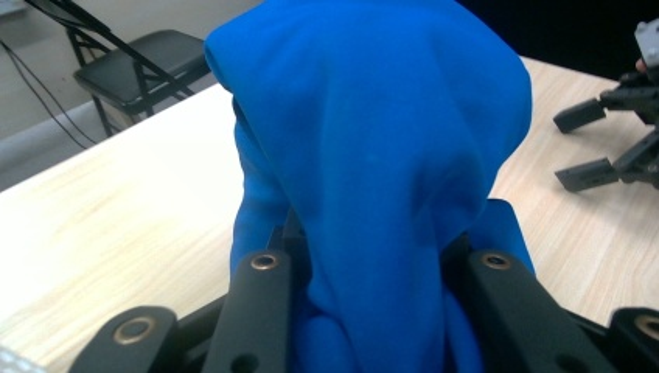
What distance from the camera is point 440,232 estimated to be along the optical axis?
7.6 centimetres

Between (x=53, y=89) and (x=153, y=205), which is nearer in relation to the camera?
(x=153, y=205)

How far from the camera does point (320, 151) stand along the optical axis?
0.238 ft

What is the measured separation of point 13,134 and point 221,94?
116.3 centimetres

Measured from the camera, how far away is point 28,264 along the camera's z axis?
0.987 feet

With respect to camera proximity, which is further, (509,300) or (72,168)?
(72,168)

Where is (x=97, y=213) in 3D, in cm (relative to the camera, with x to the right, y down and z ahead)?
(-23.4, 2.7, 33.7)

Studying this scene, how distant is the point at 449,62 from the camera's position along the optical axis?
2.84 inches

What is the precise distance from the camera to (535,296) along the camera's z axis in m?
0.062

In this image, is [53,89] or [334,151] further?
[53,89]

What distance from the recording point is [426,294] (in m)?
0.067

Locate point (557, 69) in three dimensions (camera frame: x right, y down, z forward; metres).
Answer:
(0.303, -0.157, 0.447)

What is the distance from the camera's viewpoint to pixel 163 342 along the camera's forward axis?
0.187 ft

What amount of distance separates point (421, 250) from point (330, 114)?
0.111 feet

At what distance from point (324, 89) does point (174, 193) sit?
31.9 cm

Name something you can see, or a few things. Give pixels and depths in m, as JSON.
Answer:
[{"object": "blue cloth", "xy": [373, 156], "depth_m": 0.067}]

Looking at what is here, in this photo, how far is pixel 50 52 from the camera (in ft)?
3.637

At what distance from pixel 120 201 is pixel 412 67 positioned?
0.364 m
